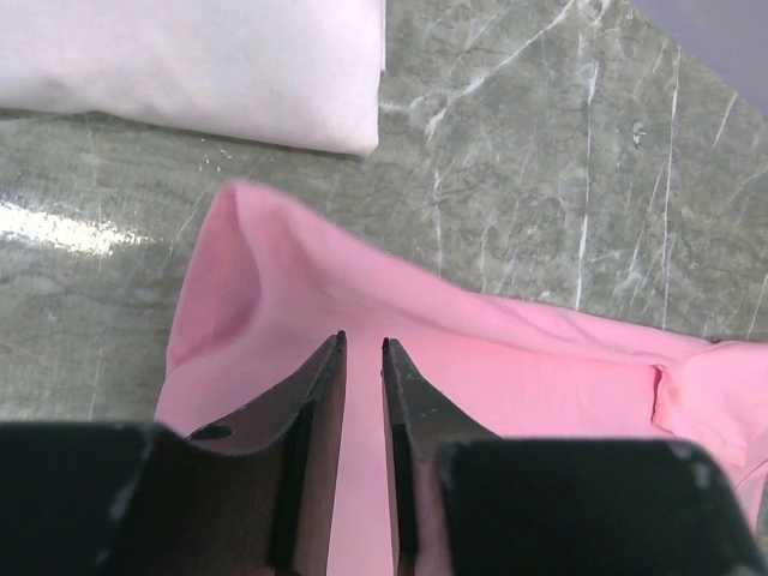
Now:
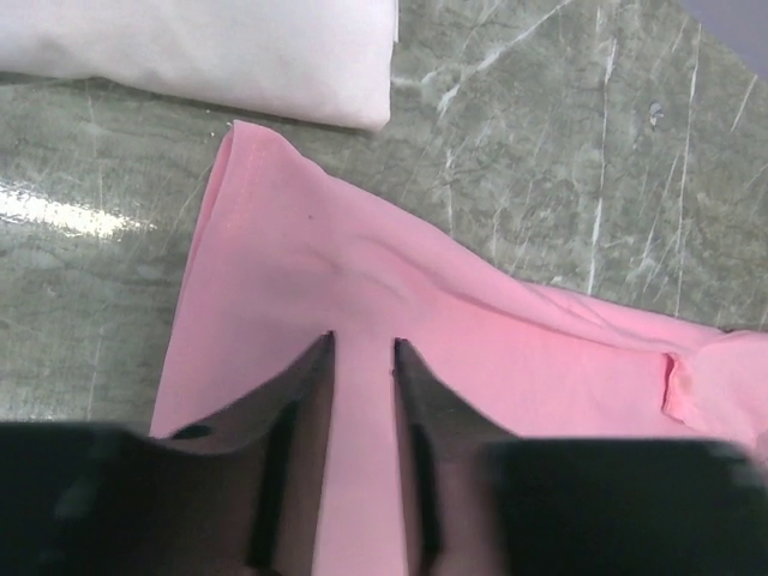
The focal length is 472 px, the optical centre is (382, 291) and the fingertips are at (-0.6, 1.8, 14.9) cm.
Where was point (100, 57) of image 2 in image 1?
[100, 93]
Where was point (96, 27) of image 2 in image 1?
[96, 66]
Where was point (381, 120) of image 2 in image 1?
[369, 145]
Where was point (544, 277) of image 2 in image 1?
[532, 293]
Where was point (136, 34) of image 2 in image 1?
[134, 71]
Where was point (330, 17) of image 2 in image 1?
[320, 50]
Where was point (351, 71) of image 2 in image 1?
[340, 100]
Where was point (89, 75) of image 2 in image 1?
[89, 109]
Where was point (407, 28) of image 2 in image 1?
[394, 56]
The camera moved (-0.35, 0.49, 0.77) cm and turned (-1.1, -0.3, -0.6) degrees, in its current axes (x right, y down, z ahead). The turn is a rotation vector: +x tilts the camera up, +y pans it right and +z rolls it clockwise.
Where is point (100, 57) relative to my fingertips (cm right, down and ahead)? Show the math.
Same point in image 1: (100, 93)
Lens distortion: small
Without the rotation = (100, 93) rotated by (1.1, 0.3, 0.6) degrees = (103, 80)
Shift in y = 80 - 57 = 23 px
Pixels from centre = 80 - 291 = -211 px
Depth = (focal length · move down - pixels from centre · move ahead) / shift = (472 · 0.49 - (-211) · 0.77) / 23 = (231.28 - (-162.47)) / 23 = 393.75 / 23 = 17.1 cm
Right of the camera ≈ -10.4 cm
Down from the camera ≈ -8.6 cm
Offset = (right, down, depth) - fingertips = (-10.4, -8.6, 17.1) - (-0.6, 1.8, 14.9) = (-9.8, -10.4, 2.2) cm
Between the fingers? no
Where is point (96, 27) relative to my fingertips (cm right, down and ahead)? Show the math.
Same point in image 1: (96, 66)
Lens distortion: small
Without the rotation = (96, 66) rotated by (1.1, 0.3, 0.6) degrees = (99, 53)
Shift in y = 53 - 27 = 26 px
Pixels from centre = 53 - 291 = -238 px
Depth = (focal length · move down - pixels from centre · move ahead) / shift = (472 · 0.49 - (-238) · 0.77) / 26 = (231.28 - (-183.26)) / 26 = 414.54 / 26 = 15.9 cm
Right of the camera ≈ -9.8 cm
Down from the camera ≈ -9.0 cm
Offset = (right, down, depth) - fingertips = (-9.8, -9.0, 15.9) - (-0.6, 1.8, 14.9) = (-9.2, -10.8, 1.0) cm
Between the fingers? no
